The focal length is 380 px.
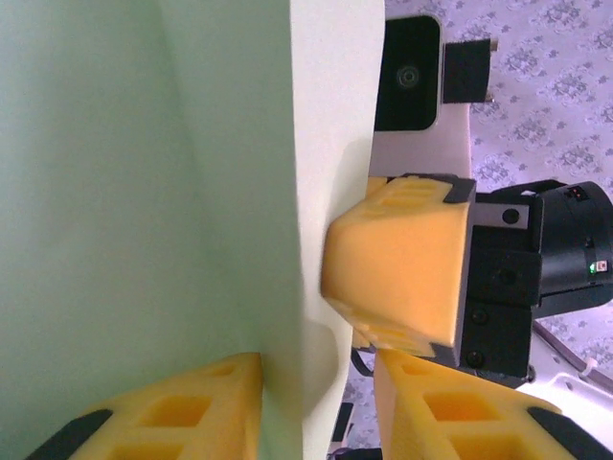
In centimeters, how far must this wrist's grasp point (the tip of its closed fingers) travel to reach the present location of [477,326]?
7.3

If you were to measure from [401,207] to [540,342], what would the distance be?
0.25 m

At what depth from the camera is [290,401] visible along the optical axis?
8.6cm

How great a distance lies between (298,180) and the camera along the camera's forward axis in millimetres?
65

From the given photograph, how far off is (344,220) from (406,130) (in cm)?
8.6

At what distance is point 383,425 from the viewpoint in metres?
0.08

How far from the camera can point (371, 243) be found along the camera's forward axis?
78 mm

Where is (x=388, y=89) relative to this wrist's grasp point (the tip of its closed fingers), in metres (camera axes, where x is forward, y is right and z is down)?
(0.054, 0.029, -0.090)

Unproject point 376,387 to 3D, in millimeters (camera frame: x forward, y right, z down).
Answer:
(89, 16, 37)

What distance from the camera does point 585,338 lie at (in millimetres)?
579

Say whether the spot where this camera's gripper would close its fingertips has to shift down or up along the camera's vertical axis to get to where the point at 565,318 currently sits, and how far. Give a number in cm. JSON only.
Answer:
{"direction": "down", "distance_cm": 10.3}

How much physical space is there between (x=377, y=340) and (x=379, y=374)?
15 millimetres

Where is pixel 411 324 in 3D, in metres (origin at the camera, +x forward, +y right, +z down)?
(0.082, 0.022, 0.020)

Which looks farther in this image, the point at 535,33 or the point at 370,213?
the point at 535,33

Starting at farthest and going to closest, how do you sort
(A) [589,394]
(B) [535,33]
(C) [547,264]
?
(B) [535,33] > (A) [589,394] > (C) [547,264]

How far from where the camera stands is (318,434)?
0.312 ft

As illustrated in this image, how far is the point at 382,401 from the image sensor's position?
8.3 centimetres

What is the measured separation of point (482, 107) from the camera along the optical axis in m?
0.62

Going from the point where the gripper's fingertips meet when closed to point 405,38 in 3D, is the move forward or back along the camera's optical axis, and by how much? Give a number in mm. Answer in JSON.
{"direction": "forward", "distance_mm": 45}

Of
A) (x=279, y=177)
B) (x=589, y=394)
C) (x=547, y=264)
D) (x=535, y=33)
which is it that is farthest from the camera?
(x=535, y=33)

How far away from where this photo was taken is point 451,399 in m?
0.07

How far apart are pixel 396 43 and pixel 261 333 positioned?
0.12 metres

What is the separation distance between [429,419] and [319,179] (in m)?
0.04

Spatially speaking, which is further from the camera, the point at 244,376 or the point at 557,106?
the point at 557,106

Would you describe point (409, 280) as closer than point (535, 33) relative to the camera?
Yes

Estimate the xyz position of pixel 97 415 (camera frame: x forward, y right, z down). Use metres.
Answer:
(0.062, -0.036, 0.031)
